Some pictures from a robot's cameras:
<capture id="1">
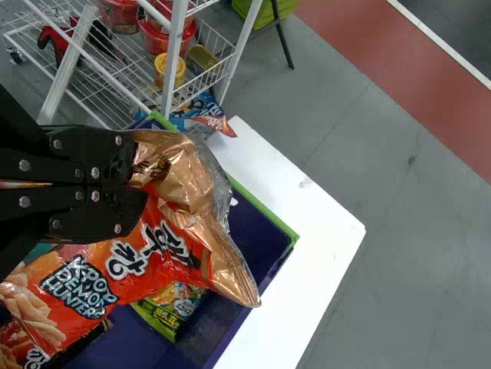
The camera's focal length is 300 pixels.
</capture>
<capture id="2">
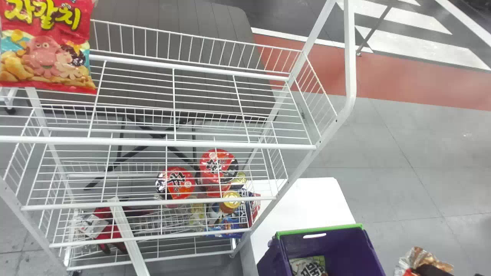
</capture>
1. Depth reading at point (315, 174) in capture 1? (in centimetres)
Its depth is about 116.7cm.
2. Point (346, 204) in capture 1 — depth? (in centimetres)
Roughly 116.3cm from the viewpoint.
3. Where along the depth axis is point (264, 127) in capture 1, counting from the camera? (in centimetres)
I'd say 117.0cm.
